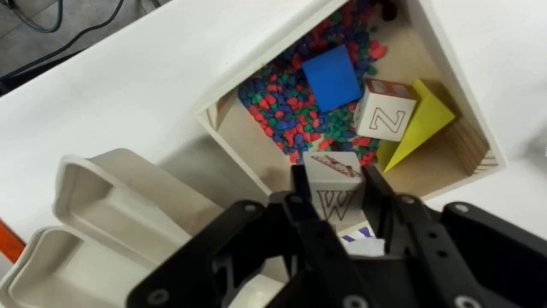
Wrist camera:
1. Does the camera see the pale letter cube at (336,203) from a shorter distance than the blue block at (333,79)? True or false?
True.
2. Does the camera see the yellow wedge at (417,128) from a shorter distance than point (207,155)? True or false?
True.
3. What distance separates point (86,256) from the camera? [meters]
About 0.366 meters.
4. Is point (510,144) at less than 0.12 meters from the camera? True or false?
False.
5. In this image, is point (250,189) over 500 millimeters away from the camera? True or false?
False.
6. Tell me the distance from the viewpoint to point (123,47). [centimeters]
It's roughly 22.8 centimeters from the lens.
